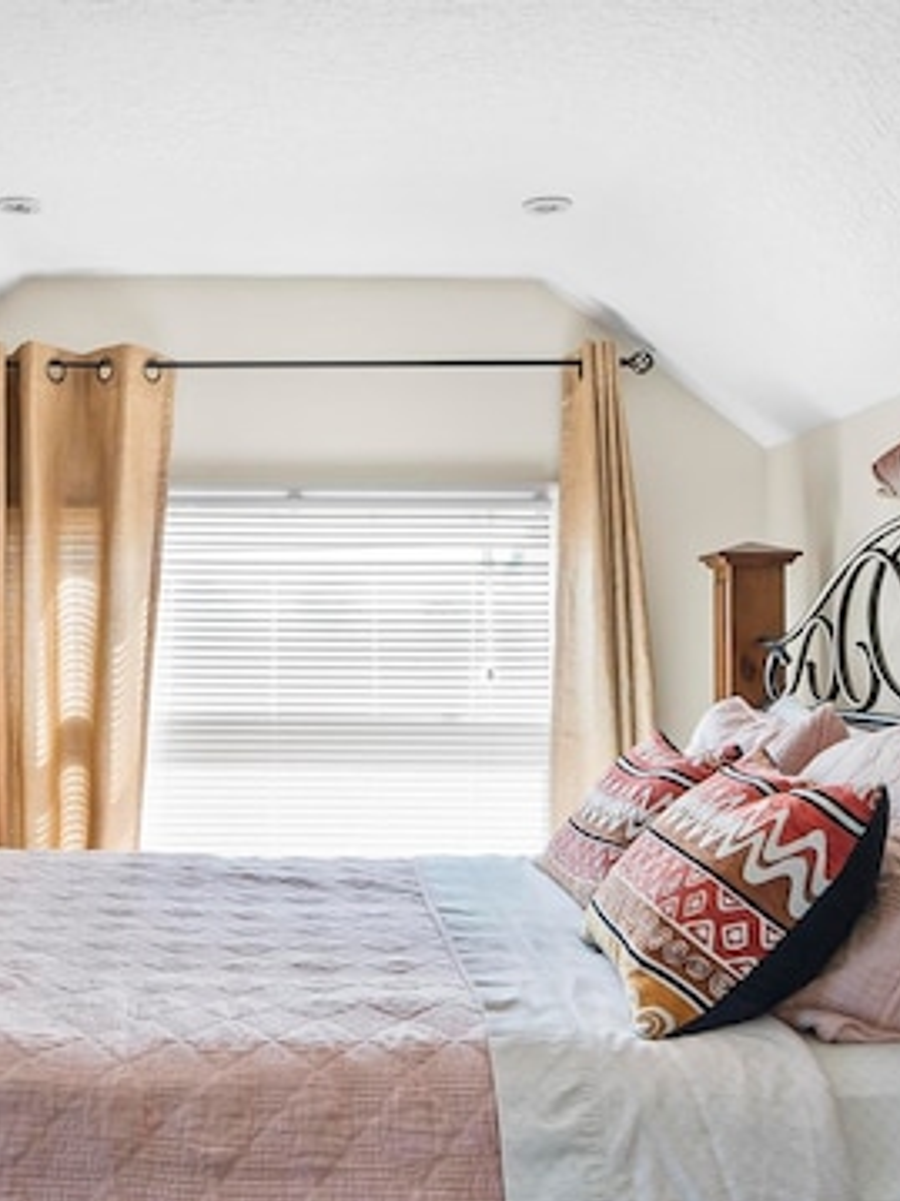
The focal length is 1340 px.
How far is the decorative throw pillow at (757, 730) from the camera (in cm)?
240.8
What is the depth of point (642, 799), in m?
2.34
